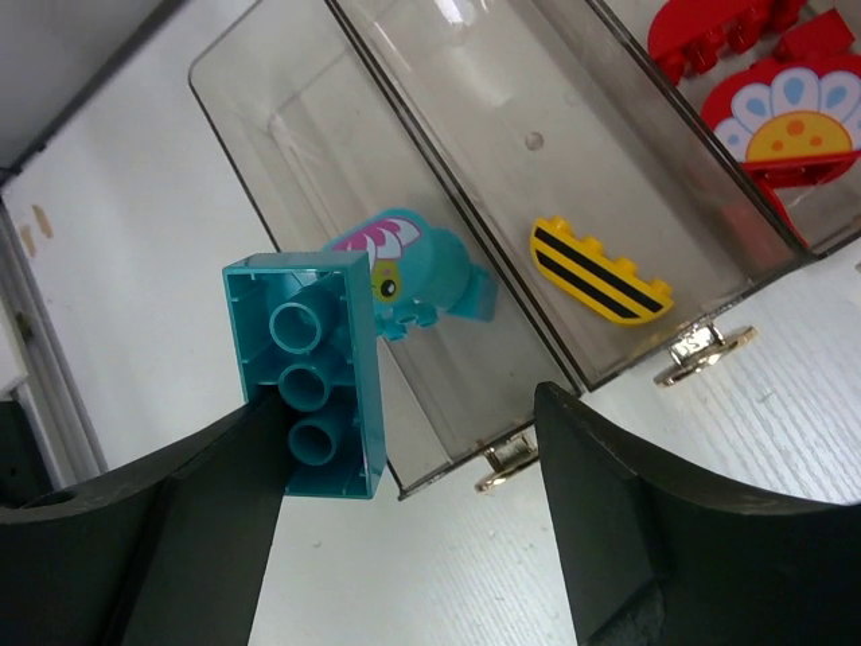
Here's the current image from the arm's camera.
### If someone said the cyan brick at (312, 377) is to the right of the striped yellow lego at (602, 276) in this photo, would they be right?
no

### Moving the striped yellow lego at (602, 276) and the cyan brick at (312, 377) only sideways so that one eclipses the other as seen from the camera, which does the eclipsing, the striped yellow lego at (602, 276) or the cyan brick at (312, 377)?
the cyan brick

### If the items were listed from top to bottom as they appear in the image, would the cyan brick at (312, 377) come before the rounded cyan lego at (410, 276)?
no

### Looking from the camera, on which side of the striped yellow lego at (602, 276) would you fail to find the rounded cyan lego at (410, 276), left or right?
right

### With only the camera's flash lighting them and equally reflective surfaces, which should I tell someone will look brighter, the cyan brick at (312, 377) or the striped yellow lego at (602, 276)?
the cyan brick

